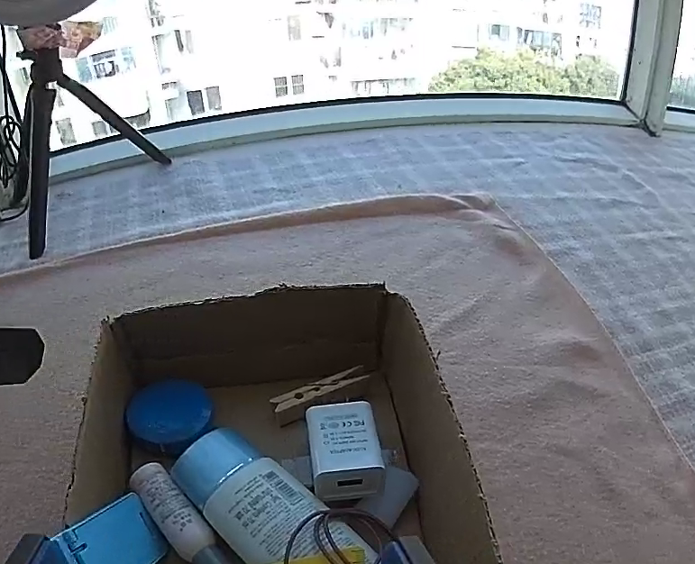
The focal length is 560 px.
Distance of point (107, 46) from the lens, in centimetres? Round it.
approx. 55 cm
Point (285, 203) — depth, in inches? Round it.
approx. 21 in
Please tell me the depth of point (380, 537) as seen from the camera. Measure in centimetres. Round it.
approx. 26 cm
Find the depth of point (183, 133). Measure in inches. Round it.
approx. 24 in
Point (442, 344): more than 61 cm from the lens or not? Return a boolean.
false
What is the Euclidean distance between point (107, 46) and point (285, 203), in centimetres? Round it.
approx. 28 cm
